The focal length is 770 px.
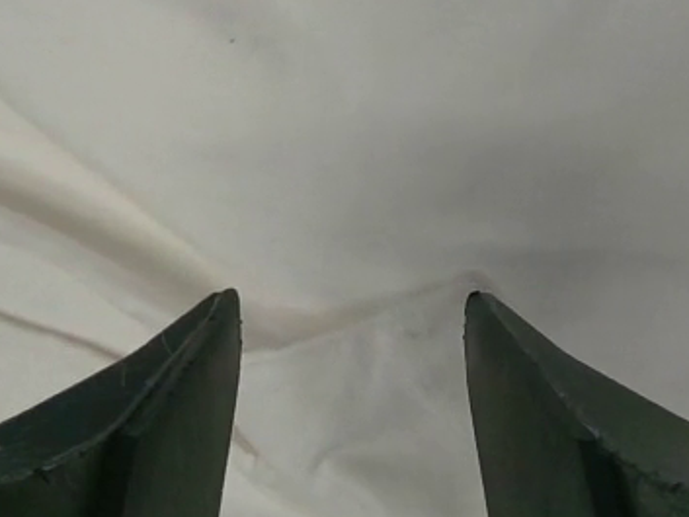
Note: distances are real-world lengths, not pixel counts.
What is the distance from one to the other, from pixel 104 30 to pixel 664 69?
15.2 centimetres

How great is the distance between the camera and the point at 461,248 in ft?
0.65

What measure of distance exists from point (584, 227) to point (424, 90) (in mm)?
51

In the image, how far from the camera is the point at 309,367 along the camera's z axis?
0.718 ft

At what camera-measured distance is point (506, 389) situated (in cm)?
11.2

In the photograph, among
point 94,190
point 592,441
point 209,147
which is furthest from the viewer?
point 94,190

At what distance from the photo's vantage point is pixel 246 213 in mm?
224

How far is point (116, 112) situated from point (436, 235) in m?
0.10

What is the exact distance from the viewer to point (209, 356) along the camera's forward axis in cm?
12.1

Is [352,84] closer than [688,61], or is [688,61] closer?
[688,61]

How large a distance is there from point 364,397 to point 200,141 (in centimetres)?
8.6

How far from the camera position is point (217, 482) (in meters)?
0.13

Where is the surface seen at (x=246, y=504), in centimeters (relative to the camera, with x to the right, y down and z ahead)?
(-3.2, 8.1, 25.8)

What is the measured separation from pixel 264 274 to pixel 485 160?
7.6 centimetres

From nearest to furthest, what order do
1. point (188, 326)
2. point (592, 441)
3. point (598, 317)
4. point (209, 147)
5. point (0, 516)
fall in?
point (0, 516), point (592, 441), point (188, 326), point (598, 317), point (209, 147)

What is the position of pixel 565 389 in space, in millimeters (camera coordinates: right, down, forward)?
(27, 16, 95)

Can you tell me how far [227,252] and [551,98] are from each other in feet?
0.35

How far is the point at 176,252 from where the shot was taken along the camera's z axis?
0.781 ft

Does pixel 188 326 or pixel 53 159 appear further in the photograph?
pixel 53 159

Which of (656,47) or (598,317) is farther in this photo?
(598,317)

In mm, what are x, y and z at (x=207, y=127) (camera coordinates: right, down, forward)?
(-39, -37, 219)

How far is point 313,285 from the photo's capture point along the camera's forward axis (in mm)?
221

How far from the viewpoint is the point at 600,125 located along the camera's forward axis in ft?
0.58
